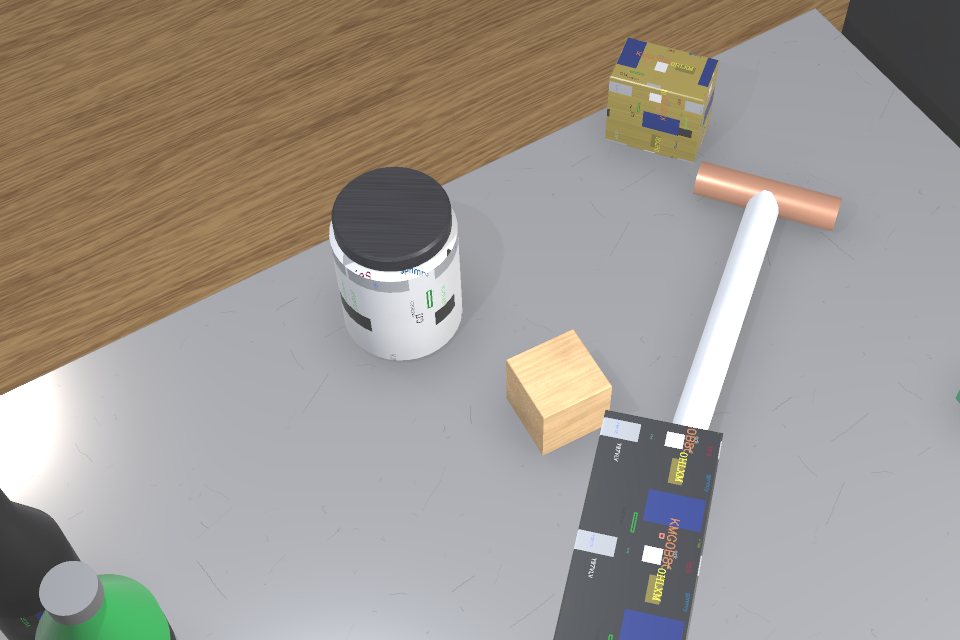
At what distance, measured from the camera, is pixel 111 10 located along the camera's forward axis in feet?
7.46

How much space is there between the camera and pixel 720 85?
3.890 feet

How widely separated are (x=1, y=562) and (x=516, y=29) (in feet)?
5.24

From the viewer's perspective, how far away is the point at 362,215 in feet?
3.15

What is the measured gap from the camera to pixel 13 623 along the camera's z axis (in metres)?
0.82

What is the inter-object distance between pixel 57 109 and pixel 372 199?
134.0 cm

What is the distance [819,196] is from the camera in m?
1.09

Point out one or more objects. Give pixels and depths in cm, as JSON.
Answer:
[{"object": "hammer", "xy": [741, 272], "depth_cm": 105.0}, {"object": "jar", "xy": [397, 262], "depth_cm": 94.2}]

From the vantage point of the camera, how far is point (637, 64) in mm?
1100

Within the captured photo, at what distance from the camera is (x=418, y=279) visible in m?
0.96

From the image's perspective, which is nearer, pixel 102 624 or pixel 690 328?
pixel 102 624

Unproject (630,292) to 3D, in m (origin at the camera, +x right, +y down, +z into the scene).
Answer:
(0.113, -0.021, 1.073)

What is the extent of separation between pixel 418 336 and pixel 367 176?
0.396 ft

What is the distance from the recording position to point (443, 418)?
101.6cm

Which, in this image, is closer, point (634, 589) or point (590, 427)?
point (634, 589)

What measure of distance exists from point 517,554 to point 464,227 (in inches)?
10.96

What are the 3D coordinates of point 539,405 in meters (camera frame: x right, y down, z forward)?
(0.040, 0.058, 0.959)

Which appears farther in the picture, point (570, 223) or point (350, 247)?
point (570, 223)
